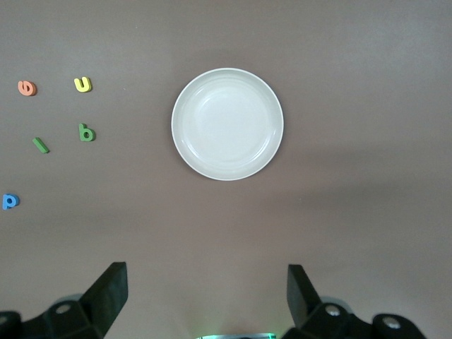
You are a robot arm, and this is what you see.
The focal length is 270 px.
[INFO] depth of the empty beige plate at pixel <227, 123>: 50 centimeters
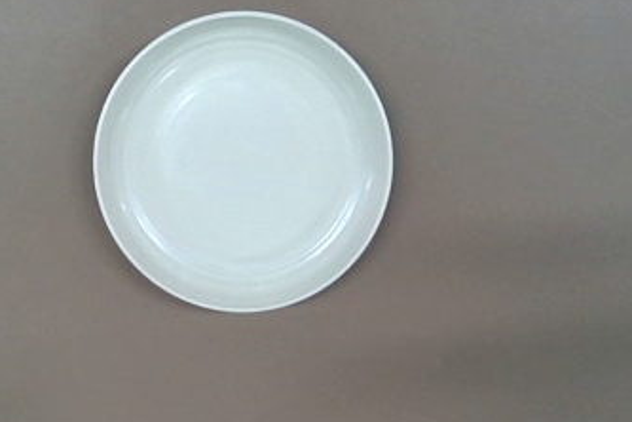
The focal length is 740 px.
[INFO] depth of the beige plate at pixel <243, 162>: 51 centimeters
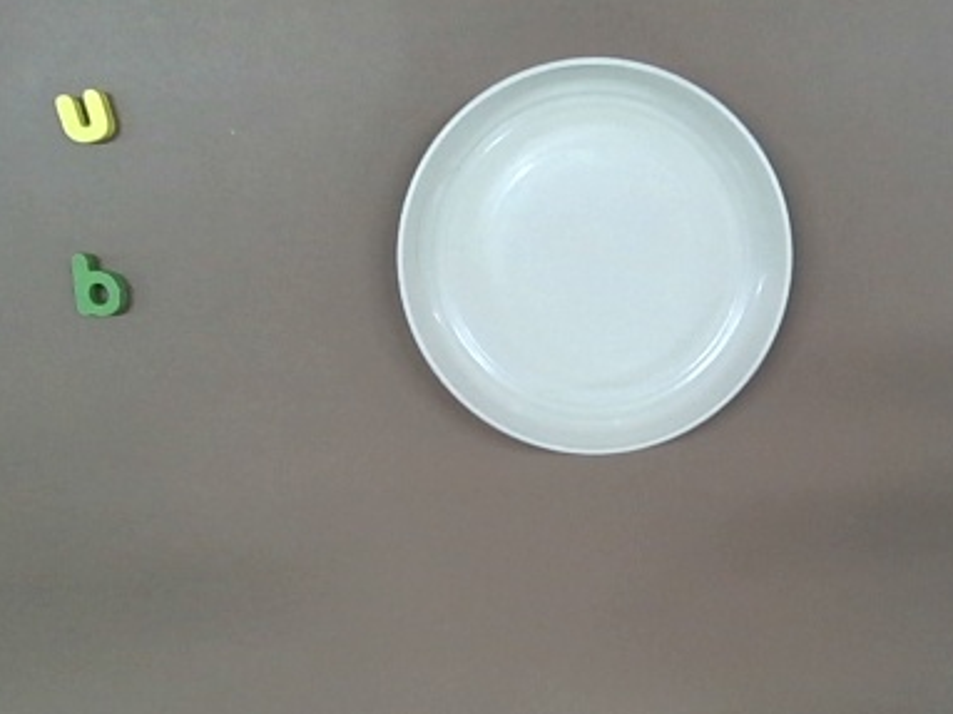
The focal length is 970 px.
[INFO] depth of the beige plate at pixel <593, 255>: 50 centimeters
